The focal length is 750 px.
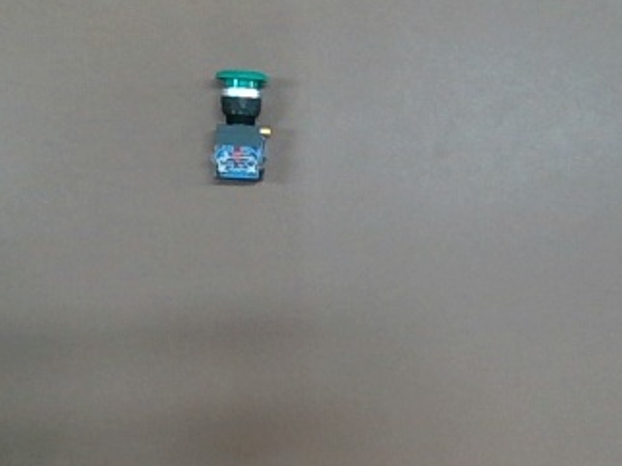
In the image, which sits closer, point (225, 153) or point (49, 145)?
point (225, 153)

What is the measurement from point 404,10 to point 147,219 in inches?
9.90

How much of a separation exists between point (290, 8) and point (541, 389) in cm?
35.2

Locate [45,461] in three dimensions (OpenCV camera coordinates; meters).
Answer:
(-0.215, 0.185, 0.604)

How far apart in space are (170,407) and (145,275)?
4.20 inches

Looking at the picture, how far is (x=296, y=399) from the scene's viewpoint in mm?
589

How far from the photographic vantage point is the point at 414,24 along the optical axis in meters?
0.571

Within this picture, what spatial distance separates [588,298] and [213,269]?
29.4 cm

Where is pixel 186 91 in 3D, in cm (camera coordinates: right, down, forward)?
(-9.4, -10.6, 58.5)

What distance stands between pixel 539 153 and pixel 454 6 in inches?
5.00

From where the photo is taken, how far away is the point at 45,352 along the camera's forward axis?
1.971 feet

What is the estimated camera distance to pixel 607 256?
568 mm

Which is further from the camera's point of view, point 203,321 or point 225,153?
point 203,321

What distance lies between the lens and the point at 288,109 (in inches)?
22.86

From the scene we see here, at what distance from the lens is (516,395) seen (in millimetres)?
577

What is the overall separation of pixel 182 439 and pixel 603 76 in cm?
43.3

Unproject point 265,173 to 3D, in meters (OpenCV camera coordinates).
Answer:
(-0.034, -0.045, 0.584)

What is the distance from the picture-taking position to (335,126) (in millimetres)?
579

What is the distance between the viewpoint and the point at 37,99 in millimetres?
593

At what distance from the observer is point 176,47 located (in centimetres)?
58.4
